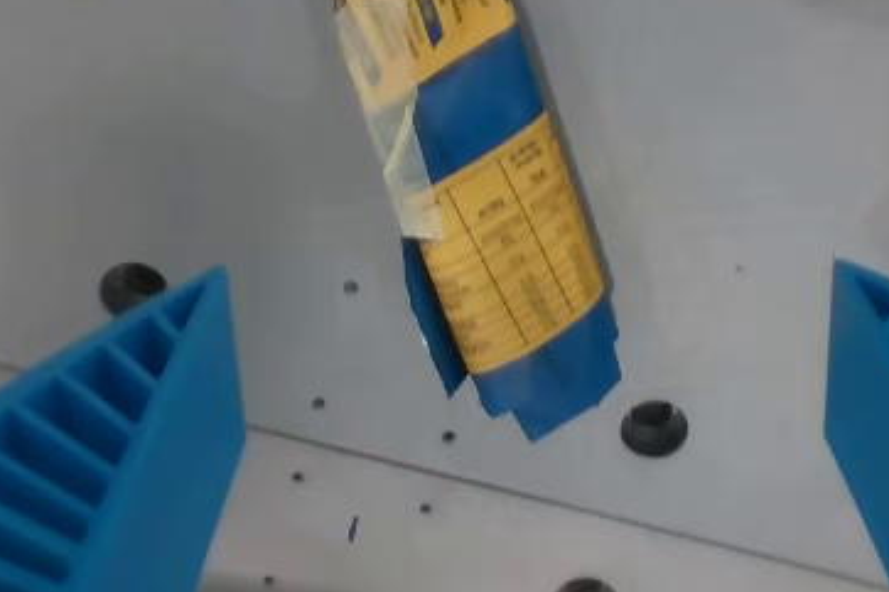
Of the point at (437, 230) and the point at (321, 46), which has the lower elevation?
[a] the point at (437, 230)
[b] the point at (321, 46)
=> [b] the point at (321, 46)
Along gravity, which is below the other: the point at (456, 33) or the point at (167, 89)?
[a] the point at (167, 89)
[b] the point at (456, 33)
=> [a] the point at (167, 89)
